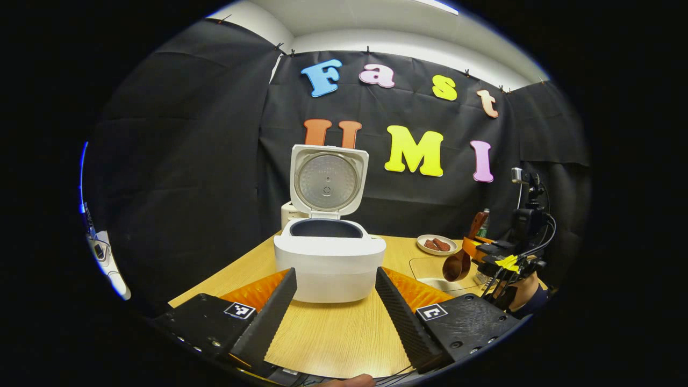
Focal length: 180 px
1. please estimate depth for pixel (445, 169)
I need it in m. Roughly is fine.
approximately 0.88 meters
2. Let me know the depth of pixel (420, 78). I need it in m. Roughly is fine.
approximately 0.79 meters
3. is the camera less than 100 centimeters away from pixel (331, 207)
yep
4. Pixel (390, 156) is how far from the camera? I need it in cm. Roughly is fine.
approximately 90 centimeters
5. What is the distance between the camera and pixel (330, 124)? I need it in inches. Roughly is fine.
approximately 35 inches
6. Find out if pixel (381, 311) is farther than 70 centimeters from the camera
nope
